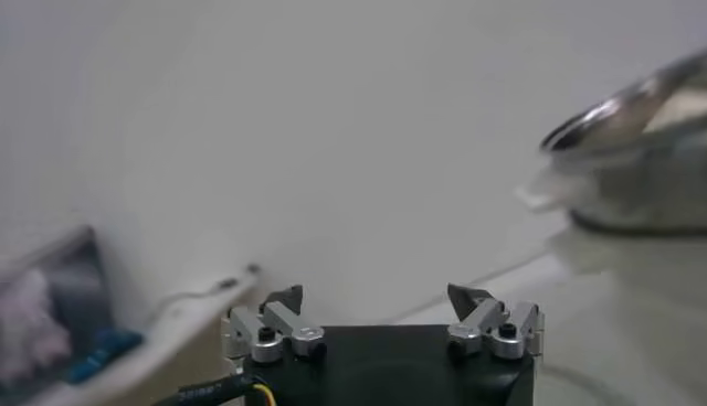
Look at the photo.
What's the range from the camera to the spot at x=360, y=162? That's 64 cm.
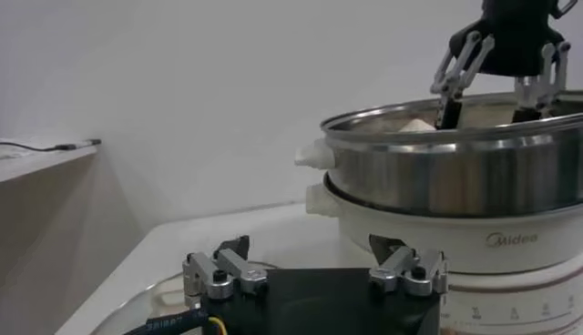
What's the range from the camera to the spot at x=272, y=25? That's 61 cm.
